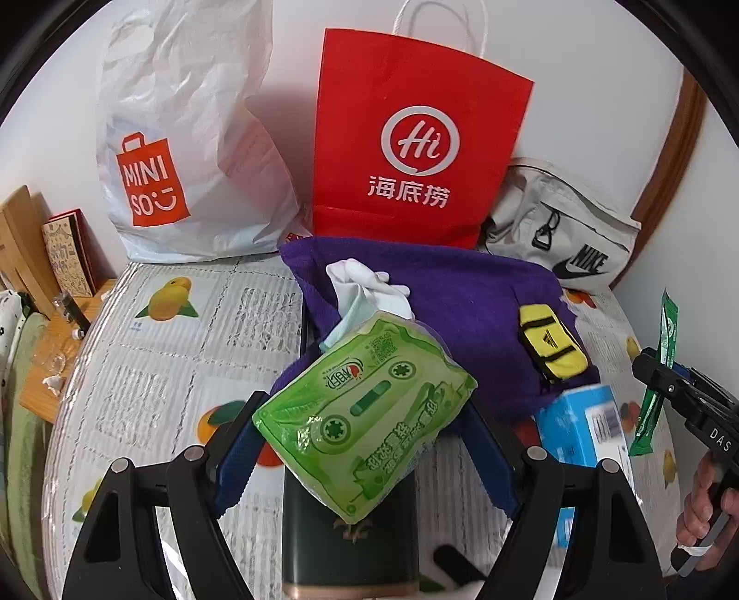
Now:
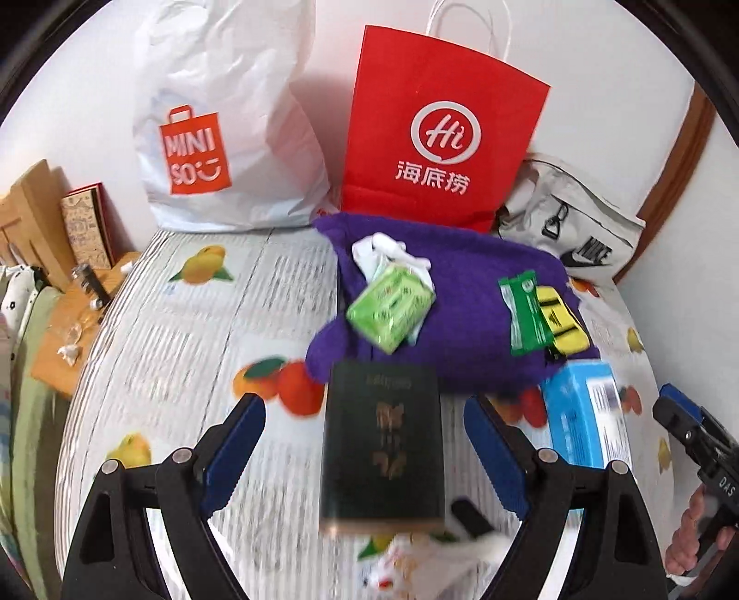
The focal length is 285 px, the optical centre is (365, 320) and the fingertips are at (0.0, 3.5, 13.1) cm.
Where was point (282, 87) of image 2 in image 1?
[234, 104]
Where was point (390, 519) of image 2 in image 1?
[354, 586]
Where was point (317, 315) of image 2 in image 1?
[284, 353]
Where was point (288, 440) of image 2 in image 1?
[255, 489]
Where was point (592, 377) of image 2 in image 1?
[591, 405]
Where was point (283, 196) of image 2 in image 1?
[246, 222]
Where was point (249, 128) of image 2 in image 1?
[201, 152]
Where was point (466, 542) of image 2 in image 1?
[451, 590]
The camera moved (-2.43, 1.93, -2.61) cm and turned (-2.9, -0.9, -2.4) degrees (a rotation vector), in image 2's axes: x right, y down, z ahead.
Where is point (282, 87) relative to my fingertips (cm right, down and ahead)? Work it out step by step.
In image 1: (234, 104)
Lens distortion: too large to triangulate
Depth by eye: about 18.7 cm
Right of the camera: about -7.6 cm
Down from the camera: about -21.5 cm
Offset = (right, down, depth) - fingertips = (-7.6, -21.5, 18.7) - (0.0, 3.5, 13.1) = (-7.6, -25.0, 5.6) cm
Between the fingers? no
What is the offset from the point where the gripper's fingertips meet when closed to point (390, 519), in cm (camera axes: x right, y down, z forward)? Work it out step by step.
In image 1: (354, 586)
Lens distortion: too large to triangulate
Depth by eye: about 13.8 cm
Right of the camera: about 1.5 cm
Down from the camera: about 11.8 cm
Offset = (right, down, depth) - fingertips = (1.5, 11.8, 13.8) - (0.0, 3.5, 13.1) = (1.5, 8.3, 0.7) cm
Between the fingers? no
